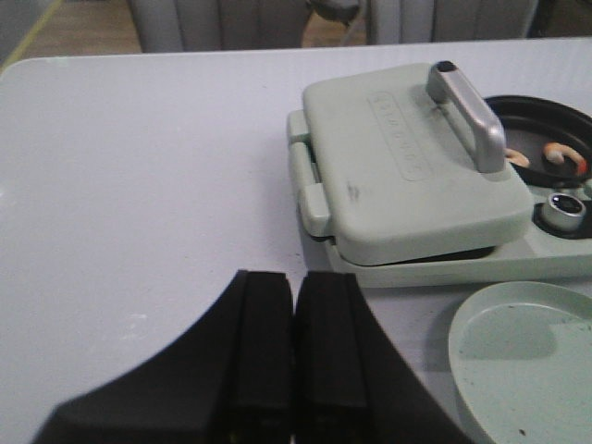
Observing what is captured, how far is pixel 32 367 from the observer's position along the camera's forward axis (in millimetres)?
368

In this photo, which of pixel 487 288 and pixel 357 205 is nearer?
pixel 357 205

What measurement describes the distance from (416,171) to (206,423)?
363 mm

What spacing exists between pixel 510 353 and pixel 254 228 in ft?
0.89

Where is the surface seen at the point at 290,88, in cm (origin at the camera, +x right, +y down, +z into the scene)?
(-1.0, -18.7, 74.8)

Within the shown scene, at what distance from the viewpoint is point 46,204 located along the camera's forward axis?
516 millimetres

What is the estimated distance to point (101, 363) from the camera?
373 millimetres

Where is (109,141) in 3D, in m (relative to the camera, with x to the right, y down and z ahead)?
(-0.253, -0.080, 0.616)

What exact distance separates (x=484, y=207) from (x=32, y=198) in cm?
47.9

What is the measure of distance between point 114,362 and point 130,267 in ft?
0.33

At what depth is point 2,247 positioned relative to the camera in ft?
1.52

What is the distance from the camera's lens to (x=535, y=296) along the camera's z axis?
41.8 cm

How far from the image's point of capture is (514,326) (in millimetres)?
401

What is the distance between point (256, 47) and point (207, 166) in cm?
87.6

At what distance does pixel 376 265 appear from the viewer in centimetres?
37.9

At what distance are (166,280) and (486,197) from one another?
0.30 metres

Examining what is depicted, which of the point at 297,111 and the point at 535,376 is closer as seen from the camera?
the point at 535,376

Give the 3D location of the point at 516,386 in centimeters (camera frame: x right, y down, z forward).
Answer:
(17.3, 14.5, 36.0)

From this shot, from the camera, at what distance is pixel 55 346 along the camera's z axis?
38.4 centimetres

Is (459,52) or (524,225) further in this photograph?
(459,52)

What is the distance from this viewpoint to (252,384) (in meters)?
0.07

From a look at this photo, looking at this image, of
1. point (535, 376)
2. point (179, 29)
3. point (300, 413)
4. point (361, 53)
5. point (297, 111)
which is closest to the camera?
point (300, 413)

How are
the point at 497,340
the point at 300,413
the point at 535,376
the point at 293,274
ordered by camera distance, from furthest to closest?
the point at 293,274 → the point at 497,340 → the point at 535,376 → the point at 300,413
